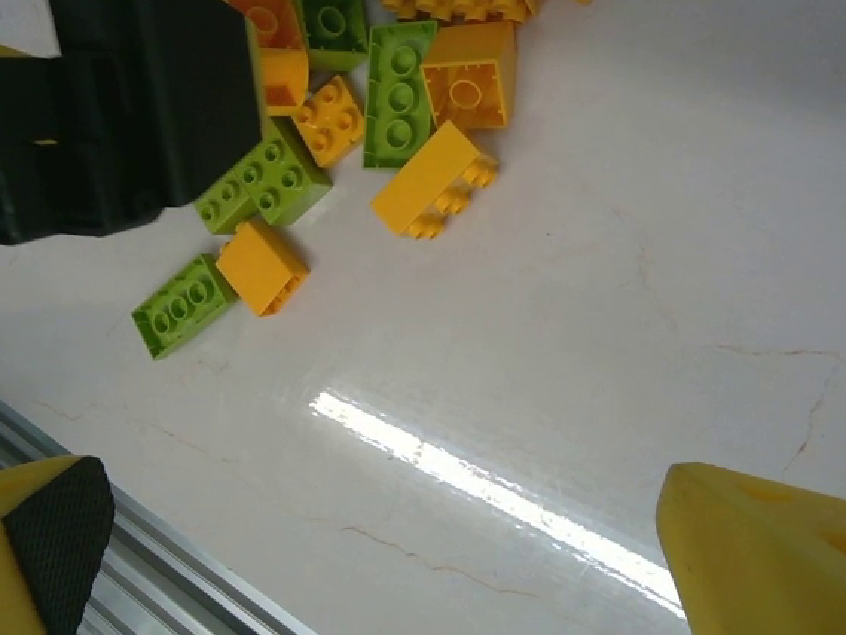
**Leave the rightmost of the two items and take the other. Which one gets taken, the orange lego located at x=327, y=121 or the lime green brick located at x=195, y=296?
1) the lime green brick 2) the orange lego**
1) the lime green brick

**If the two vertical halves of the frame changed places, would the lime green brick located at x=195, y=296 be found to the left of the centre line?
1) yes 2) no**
2) no

